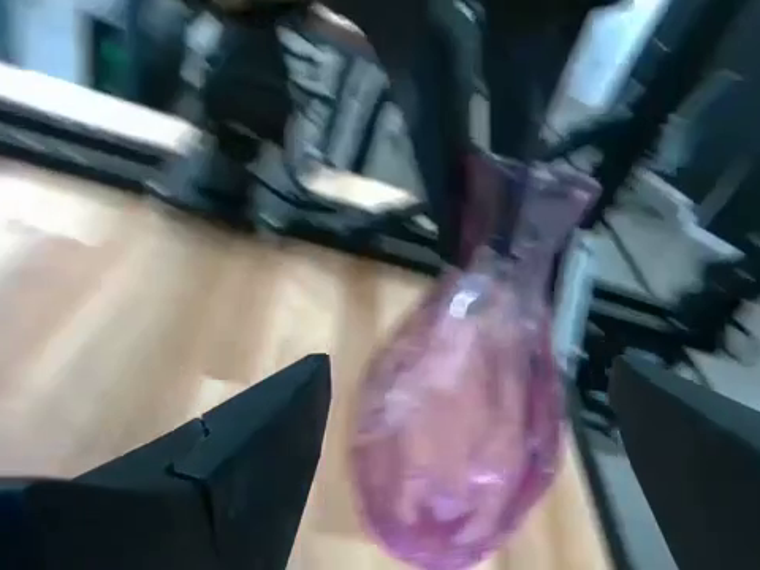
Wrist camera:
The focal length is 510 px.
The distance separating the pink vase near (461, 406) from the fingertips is 2 cm.
